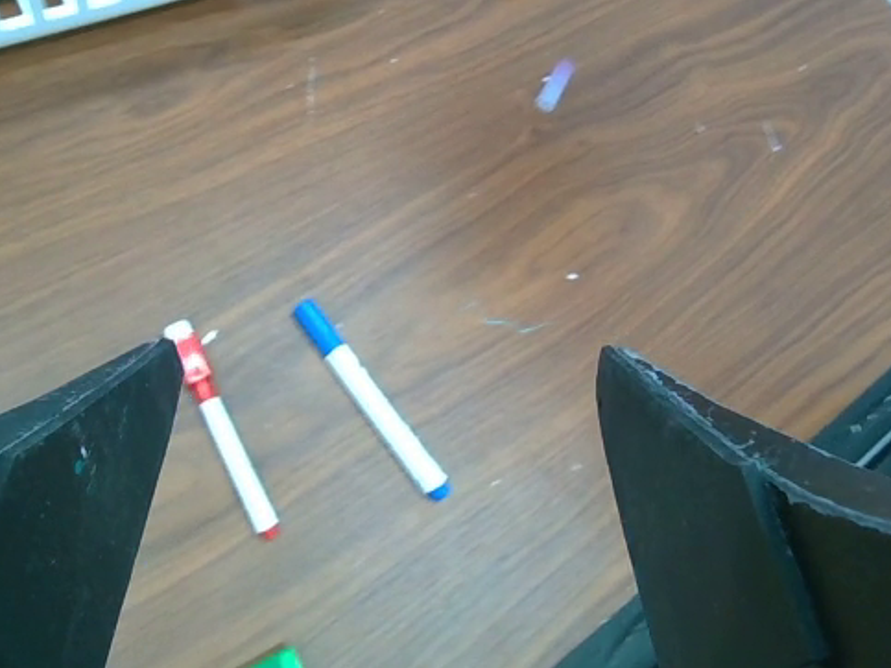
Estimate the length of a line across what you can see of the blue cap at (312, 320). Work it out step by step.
Actual span ≈ 2.9 cm
Edge pixels: (299, 303), (333, 347)
Span in pixels = √((333 − 299)² + (347 − 303)²) = 56 px
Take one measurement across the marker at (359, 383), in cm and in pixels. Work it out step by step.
Actual span ≈ 12.3 cm
Edge pixels: (299, 304), (444, 497)
Span in pixels = √((444 − 299)² + (497 − 304)²) = 241 px
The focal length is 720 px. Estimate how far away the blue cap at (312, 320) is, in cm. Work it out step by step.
Depth = focal length × actual span / span in pixels = 720 × 2.9 / 56 = 37.3 cm
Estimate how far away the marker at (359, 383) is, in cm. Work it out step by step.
Depth = focal length × actual span / span in pixels = 720 × 12.3 / 241 = 36.7 cm
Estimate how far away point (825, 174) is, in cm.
53.0
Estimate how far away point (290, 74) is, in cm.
43.2
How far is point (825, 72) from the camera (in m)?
0.570
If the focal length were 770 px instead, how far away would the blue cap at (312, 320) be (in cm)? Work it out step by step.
Depth = focal length × actual span / span in pixels = 770 × 2.9 / 56 = 39.9 cm
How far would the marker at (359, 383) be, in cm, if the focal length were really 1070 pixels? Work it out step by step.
Depth = focal length × actual span / span in pixels = 1070 × 12.3 / 241 = 54.6 cm
